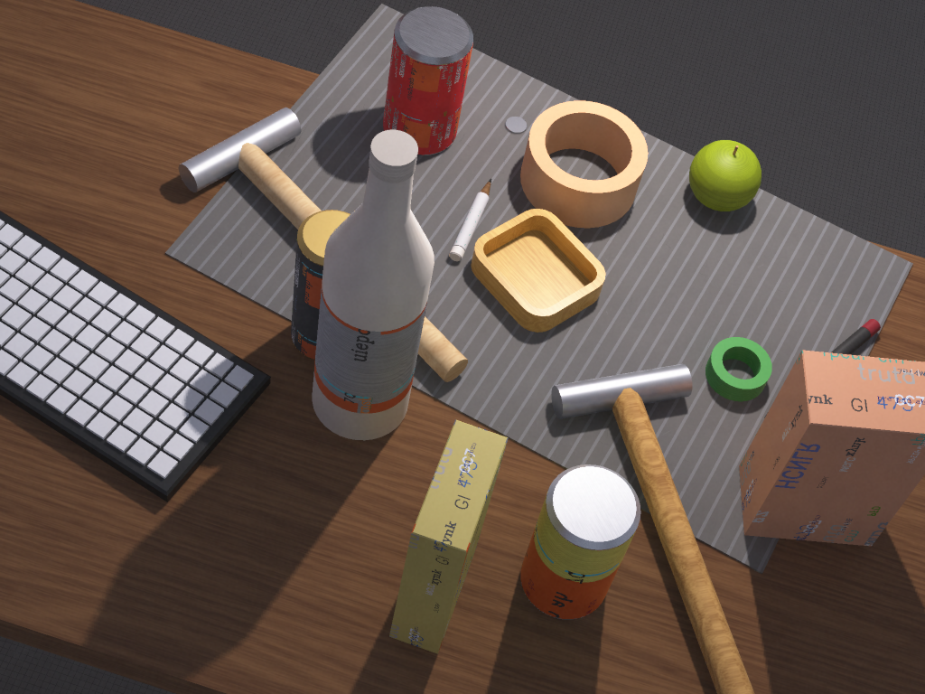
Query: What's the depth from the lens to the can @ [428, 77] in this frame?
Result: 4.3 feet
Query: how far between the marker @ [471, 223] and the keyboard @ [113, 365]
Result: 1.1 feet
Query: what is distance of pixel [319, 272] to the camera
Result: 3.8 feet
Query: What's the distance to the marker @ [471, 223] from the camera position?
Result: 4.4 feet
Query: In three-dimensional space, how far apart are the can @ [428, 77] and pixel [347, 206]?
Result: 0.4 feet
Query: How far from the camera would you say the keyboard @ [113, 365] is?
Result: 4.0 feet
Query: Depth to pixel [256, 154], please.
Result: 4.4 feet
